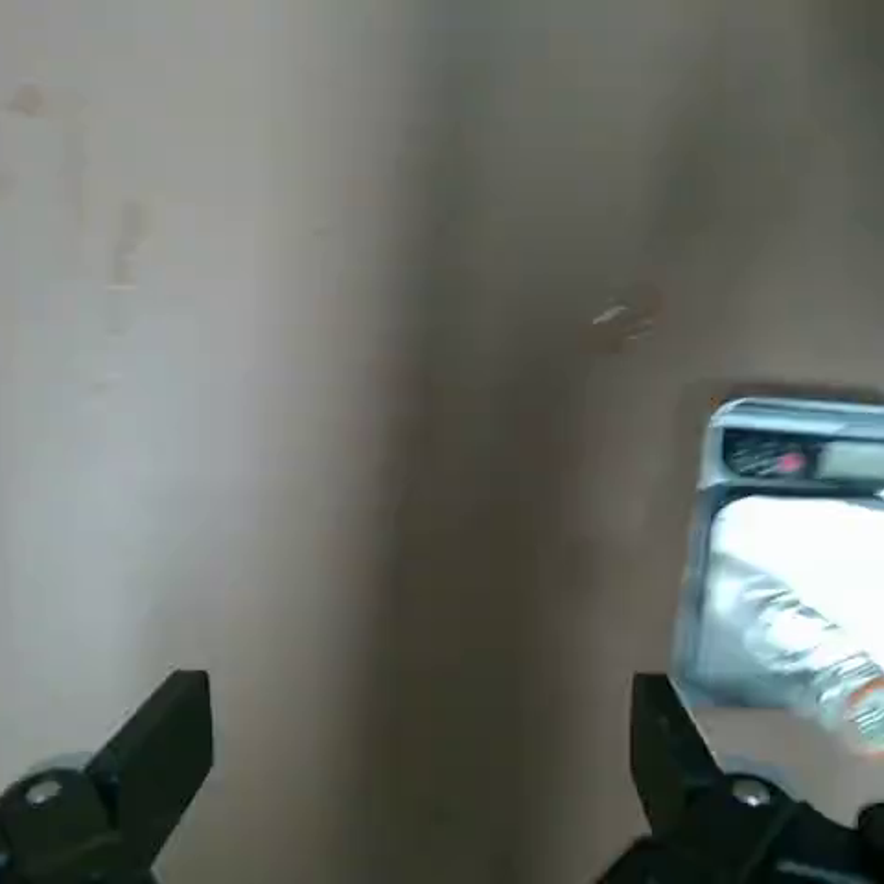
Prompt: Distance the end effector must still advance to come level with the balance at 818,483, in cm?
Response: 30.1 cm

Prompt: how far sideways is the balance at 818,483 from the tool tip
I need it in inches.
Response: 9.0 in right

